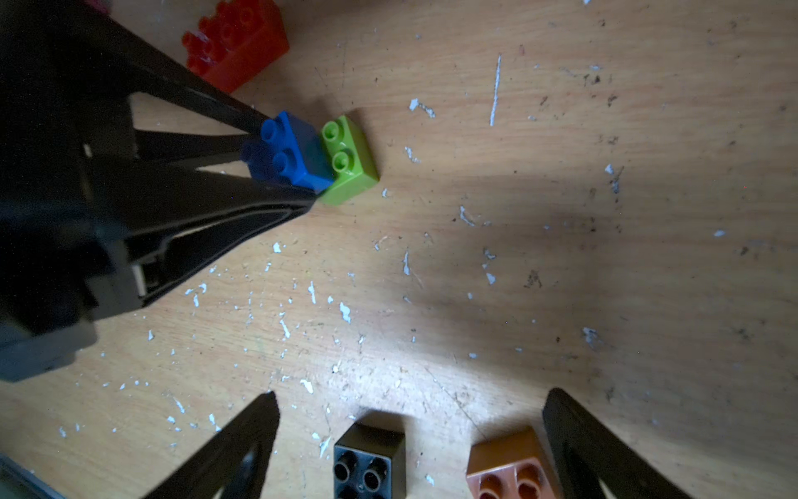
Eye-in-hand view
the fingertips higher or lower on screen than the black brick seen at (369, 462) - higher
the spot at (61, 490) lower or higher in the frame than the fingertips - lower
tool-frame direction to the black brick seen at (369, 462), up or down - down
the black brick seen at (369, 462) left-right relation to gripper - left
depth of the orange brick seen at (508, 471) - 11.2 centimetres
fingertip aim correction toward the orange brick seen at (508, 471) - 4.2 centimetres to the right, 3.8 centimetres down
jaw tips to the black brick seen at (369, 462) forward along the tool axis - 1.3 centimetres
